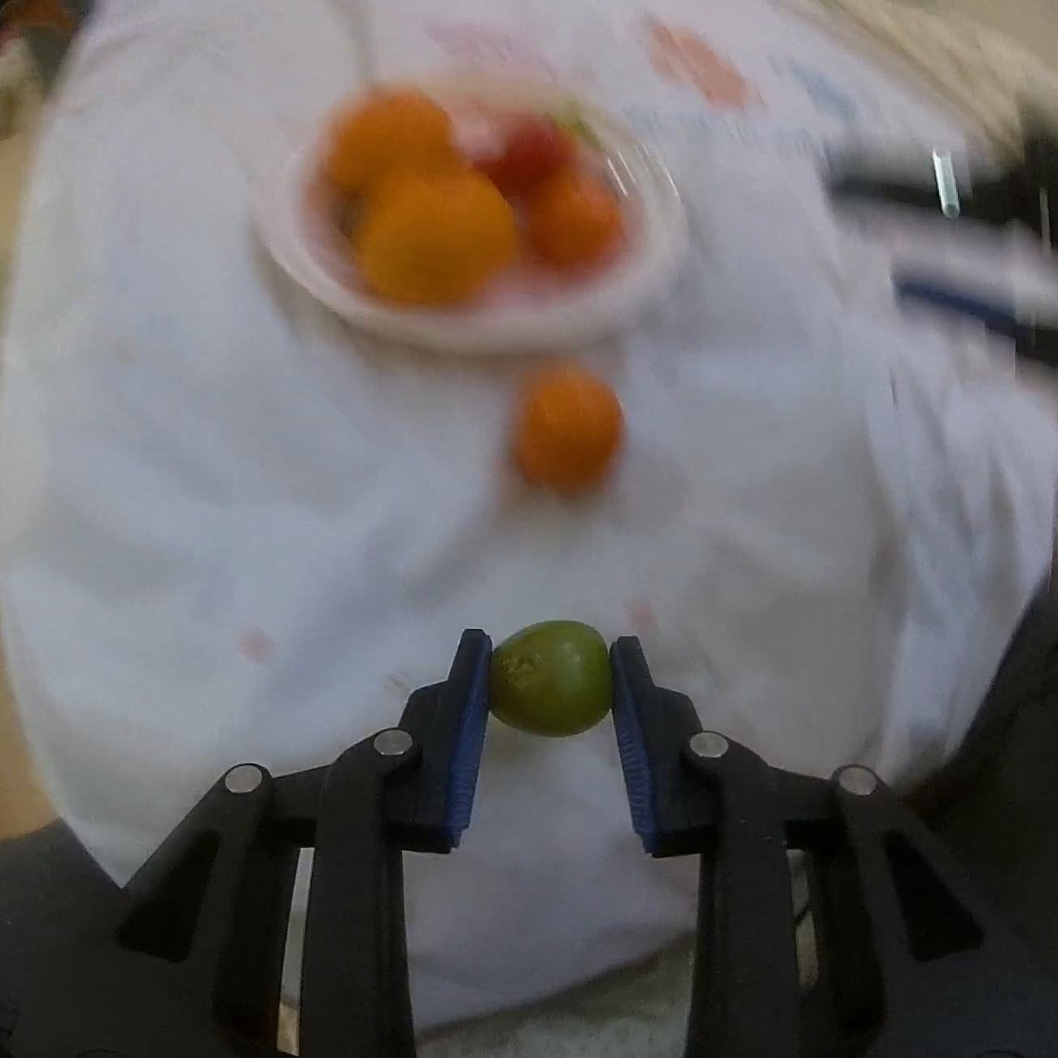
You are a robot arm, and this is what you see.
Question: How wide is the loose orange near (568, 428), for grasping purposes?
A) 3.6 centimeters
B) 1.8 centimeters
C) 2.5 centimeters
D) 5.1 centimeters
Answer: A

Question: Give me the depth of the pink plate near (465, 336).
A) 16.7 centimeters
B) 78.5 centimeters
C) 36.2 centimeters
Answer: A

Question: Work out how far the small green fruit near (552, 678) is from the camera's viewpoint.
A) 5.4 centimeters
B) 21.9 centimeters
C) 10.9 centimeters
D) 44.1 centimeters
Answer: C

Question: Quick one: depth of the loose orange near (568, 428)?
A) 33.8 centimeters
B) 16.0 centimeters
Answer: B

